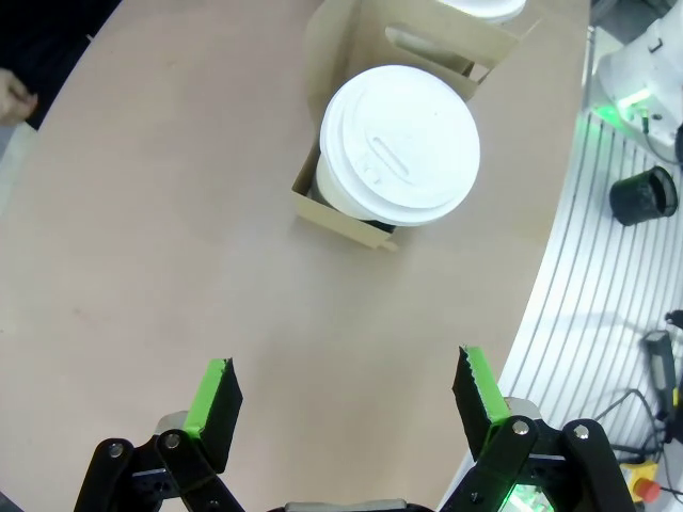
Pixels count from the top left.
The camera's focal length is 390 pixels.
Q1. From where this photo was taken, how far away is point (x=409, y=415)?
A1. 36.0 cm

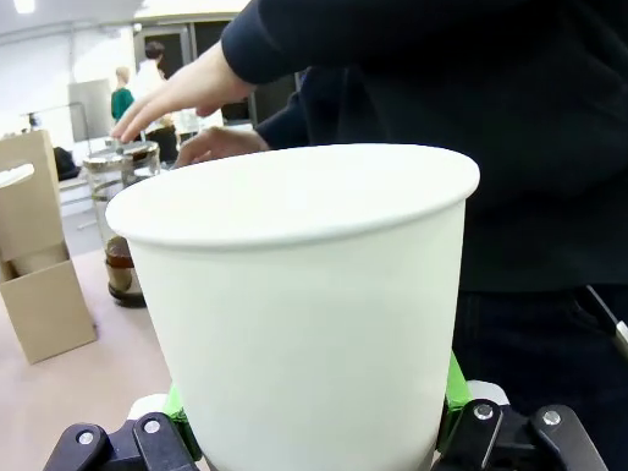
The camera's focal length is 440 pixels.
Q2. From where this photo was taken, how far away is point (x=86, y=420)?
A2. 29.7 cm

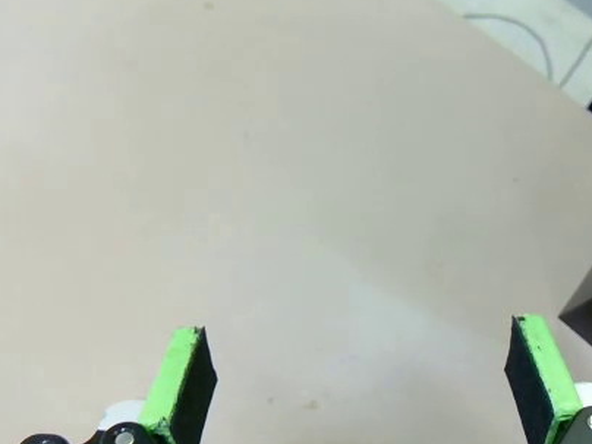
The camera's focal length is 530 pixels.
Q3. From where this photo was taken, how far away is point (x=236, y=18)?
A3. 42.7 cm

